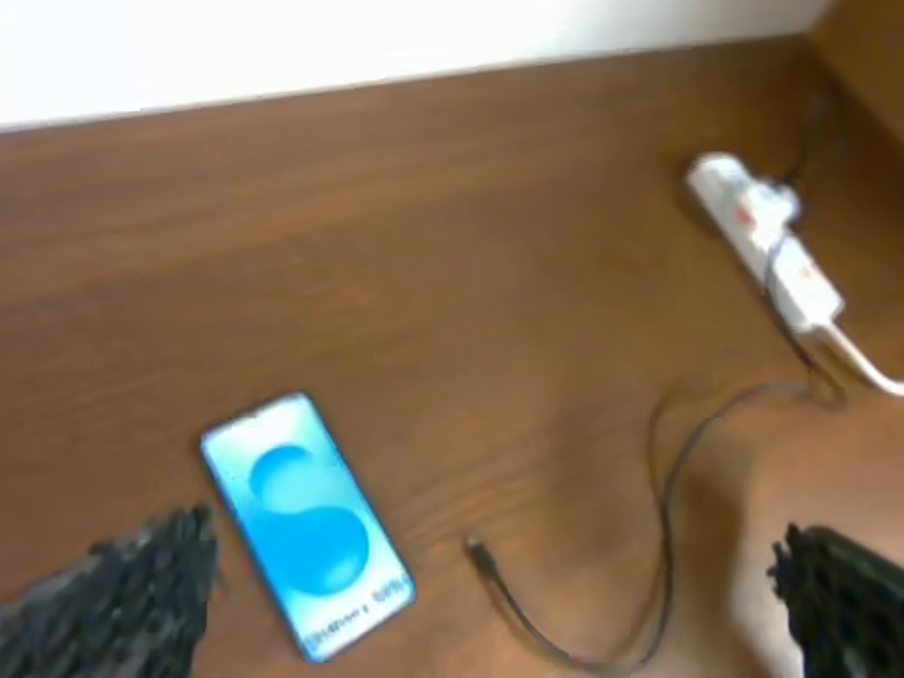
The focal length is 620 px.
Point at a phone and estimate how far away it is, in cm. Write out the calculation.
Location: (326, 556)
Edge pixels: (252, 413), (365, 632)
Apparent span = √((365 − 252)² + (632 − 413)²) = 246 px
True span ≈ 15.9 cm
Depth = focal length × true span / apparent span = 620 × 15.9 / 246 = 40.1 cm
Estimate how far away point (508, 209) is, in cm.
58.6
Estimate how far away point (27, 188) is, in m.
0.450
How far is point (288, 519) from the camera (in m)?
0.394
